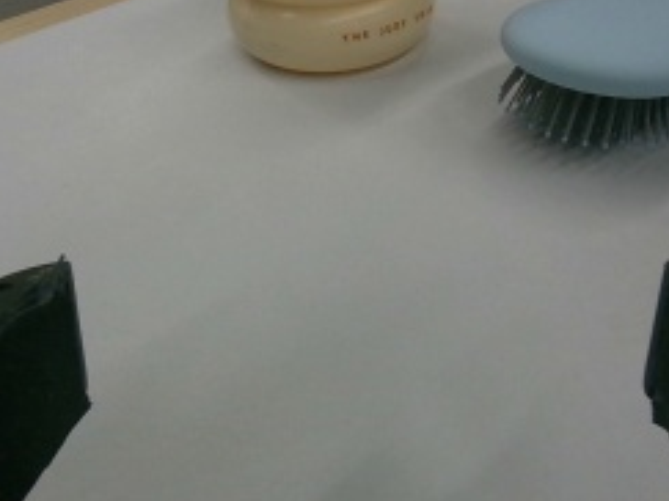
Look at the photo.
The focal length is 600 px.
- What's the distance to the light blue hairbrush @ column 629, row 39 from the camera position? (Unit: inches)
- 8.6 in
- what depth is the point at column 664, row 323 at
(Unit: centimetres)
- 8.1 cm
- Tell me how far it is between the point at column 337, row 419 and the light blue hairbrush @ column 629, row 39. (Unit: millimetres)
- 172 mm
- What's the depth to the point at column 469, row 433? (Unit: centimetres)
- 15.2 cm
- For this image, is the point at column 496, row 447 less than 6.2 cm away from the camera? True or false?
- false
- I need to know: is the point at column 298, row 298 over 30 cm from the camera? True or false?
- false
